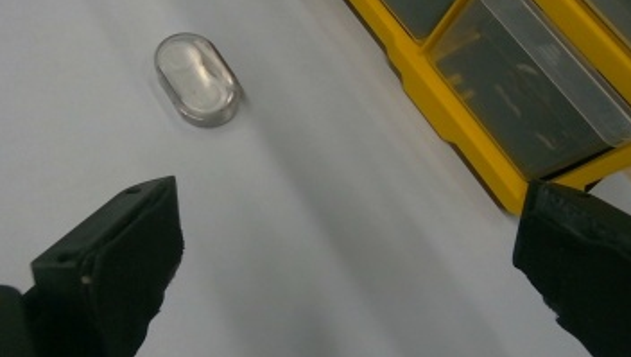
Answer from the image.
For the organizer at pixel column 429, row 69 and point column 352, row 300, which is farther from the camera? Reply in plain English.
Of the organizer at pixel column 429, row 69 and point column 352, row 300, the one with the larger depth is the organizer at pixel column 429, row 69.
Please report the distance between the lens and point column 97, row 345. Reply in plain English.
The range from the camera to point column 97, row 345 is 2.4 inches.
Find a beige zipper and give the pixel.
I can't see the beige zipper here.
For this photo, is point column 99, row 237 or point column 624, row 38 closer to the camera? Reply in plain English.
Comparing how far point column 99, row 237 and point column 624, row 38 are from the camera, the nearer is point column 99, row 237.
